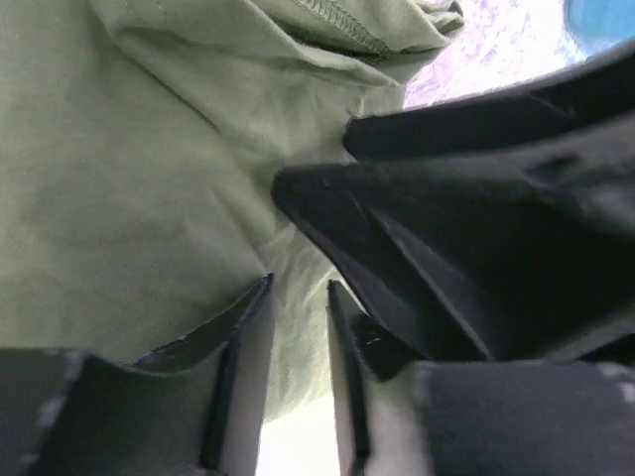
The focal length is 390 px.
Figure out whether the green cloth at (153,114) lies left or right of the hand.

Left, that's it.

